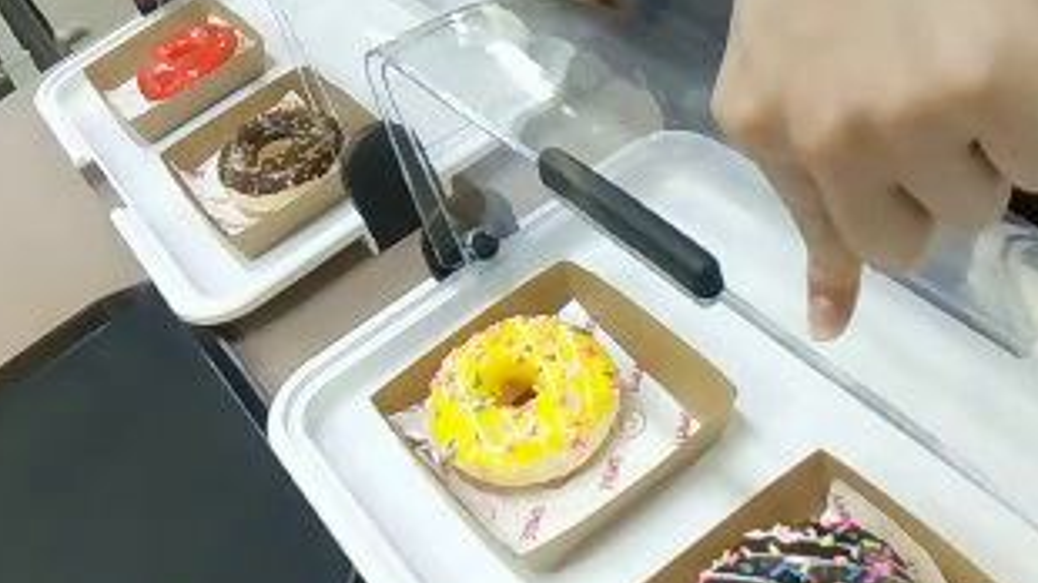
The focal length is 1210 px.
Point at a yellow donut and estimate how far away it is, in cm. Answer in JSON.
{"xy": [530, 393], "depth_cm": 58.3}
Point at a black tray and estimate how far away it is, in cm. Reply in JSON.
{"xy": [105, 487], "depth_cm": 67.3}
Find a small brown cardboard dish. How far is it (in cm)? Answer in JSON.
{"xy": [664, 353], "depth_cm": 57.5}
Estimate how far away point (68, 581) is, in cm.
63.0
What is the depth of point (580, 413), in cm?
55.2
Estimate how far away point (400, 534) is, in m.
0.570
